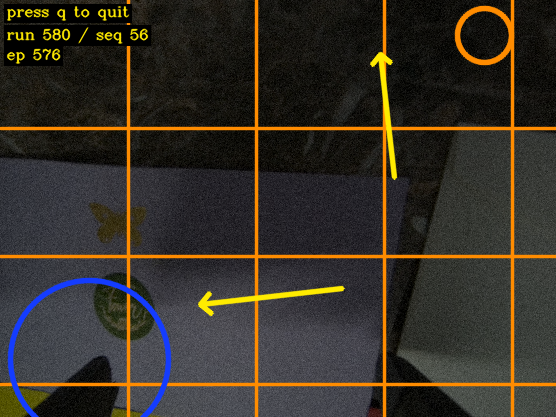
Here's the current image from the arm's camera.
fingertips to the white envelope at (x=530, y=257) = 108 millimeters
